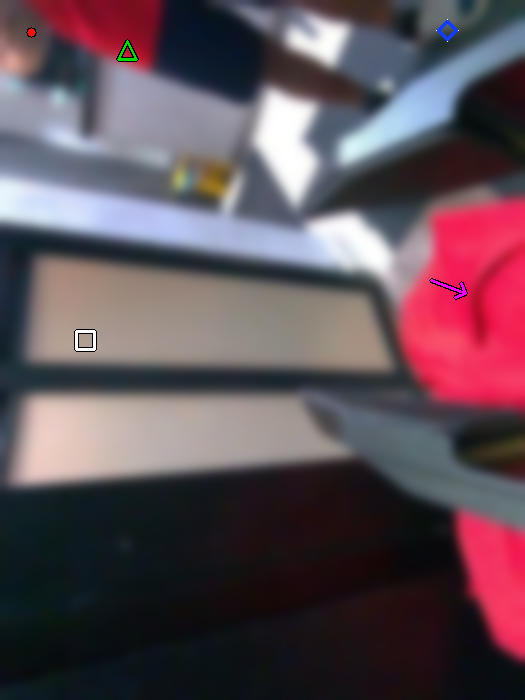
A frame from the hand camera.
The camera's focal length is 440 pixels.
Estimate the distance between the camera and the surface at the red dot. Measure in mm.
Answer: roughly 837 mm
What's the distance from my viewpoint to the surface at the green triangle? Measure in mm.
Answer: roughly 921 mm
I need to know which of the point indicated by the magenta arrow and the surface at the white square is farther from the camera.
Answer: the surface at the white square
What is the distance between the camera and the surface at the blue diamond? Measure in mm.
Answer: roughly 1011 mm
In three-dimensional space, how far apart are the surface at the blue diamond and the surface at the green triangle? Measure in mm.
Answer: roughly 721 mm
